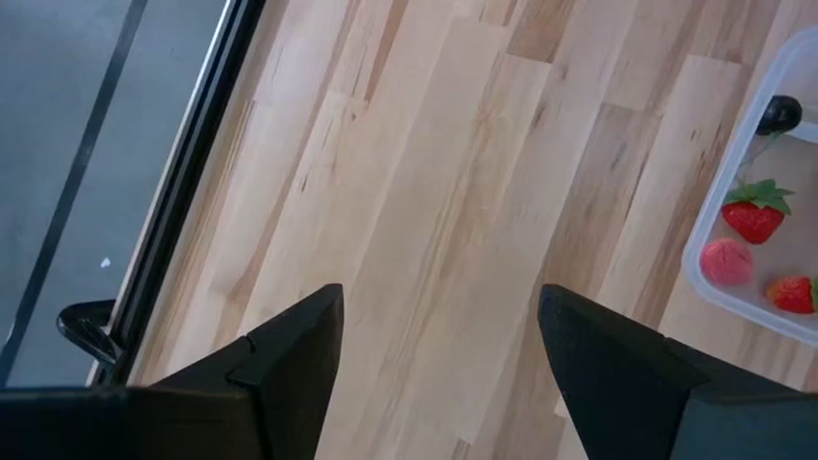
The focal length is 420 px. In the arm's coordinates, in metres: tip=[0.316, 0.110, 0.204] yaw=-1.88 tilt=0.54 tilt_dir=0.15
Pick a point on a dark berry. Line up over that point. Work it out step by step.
Dark berry: pixel (776, 115)
Going straight down, the gripper lands at: (501, 294)
Gap right in the image ≈ 0.179 m
Gap up in the image ≈ 0.114 m
Image right, in the arm's axes = (cos(yaw), sin(yaw)) = (cos(-1.88), sin(-1.88)) = (-0.304, -0.953)
Image up, in the arm's axes = (-sin(yaw), cos(yaw)) = (0.953, -0.304)
Move = gap right × image right + gap up × image up = 0.179 × (-0.304, -0.953) + 0.114 × (0.953, -0.304) = (0.054, -0.205) m
Target = tip + move = (0.316, 0.110) + (0.054, -0.205) = (0.370, -0.095) m
Distance to move = √(0.054² + (-0.205)²) = 0.212 m
Lined up to begin with (within 0.02 m)? 0.212 ≥ 0.02, so no
